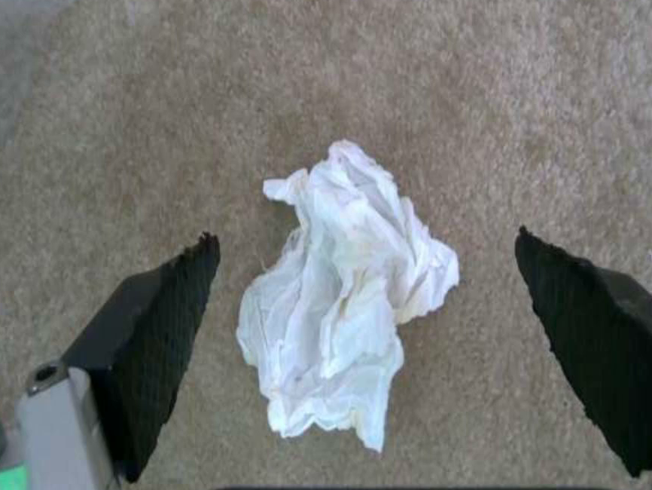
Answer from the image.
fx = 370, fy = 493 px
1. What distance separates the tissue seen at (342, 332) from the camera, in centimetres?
Maybe 16 cm.
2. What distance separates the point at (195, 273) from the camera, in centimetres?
Maybe 11 cm.
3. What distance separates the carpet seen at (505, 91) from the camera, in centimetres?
Maybe 19 cm.
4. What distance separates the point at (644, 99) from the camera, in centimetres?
Maybe 17 cm.
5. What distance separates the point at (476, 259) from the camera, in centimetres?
Maybe 18 cm.
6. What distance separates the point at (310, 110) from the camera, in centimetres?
Maybe 21 cm.
